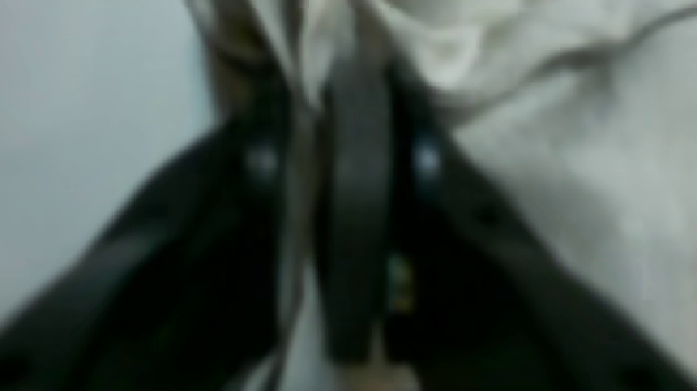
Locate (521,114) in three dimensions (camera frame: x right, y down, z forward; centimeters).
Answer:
(3.3, -1.6, 13.7)

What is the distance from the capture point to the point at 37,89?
117 mm

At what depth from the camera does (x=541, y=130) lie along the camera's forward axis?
138mm

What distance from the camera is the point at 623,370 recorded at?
0.068 meters

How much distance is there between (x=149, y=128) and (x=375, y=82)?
0.043 metres

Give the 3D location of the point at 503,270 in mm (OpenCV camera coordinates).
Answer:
(17, 8, 79)

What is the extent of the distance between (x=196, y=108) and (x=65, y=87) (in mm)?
23

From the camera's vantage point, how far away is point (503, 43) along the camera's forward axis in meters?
0.131

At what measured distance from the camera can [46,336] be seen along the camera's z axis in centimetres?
6.8

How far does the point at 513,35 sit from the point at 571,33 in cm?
1.1

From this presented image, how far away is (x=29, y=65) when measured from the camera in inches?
4.56

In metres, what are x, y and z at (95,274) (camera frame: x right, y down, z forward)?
(-0.028, 0.009, 0.077)

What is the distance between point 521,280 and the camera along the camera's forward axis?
7.7cm

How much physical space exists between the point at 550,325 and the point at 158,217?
4.7 centimetres

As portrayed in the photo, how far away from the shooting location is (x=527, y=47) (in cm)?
13.1

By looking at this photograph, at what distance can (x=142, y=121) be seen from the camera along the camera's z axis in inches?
4.92
